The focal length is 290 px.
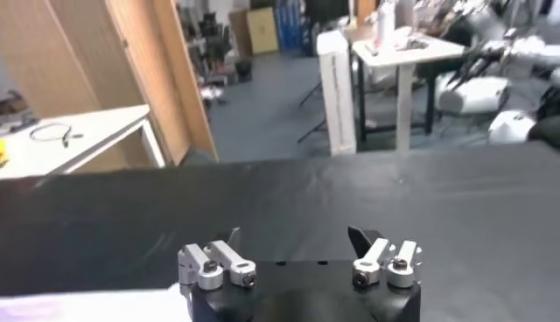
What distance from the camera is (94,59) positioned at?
1951mm

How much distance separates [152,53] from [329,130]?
5.135ft

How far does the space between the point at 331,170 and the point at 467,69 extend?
1735 millimetres

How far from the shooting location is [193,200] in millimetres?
516

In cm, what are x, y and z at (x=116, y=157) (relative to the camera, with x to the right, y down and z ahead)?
(-133.9, -6.5, 232.4)

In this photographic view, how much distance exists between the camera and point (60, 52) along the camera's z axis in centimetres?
199.4

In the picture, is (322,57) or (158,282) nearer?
(158,282)

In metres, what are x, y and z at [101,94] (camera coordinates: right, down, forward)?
(-1.333, -0.530, 2.107)

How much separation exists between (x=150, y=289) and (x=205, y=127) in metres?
2.047

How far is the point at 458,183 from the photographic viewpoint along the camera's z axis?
0.429m

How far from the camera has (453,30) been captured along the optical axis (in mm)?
2122

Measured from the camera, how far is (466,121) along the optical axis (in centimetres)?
232.3

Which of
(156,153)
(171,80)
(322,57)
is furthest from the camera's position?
(171,80)

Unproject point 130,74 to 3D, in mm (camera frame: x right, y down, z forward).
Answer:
(-1004, -606, 1903)

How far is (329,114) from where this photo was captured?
1.245 m

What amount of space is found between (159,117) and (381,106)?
209.2 centimetres

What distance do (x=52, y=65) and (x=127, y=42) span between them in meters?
0.695

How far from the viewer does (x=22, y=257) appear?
0.461 m

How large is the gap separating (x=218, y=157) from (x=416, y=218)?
233.5 cm

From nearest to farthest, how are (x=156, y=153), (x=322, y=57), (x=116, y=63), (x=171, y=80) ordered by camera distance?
1. (x=322, y=57)
2. (x=156, y=153)
3. (x=116, y=63)
4. (x=171, y=80)

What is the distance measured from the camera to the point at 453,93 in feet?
7.743

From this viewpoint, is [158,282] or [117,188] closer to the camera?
[158,282]

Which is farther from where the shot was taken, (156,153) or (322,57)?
(156,153)
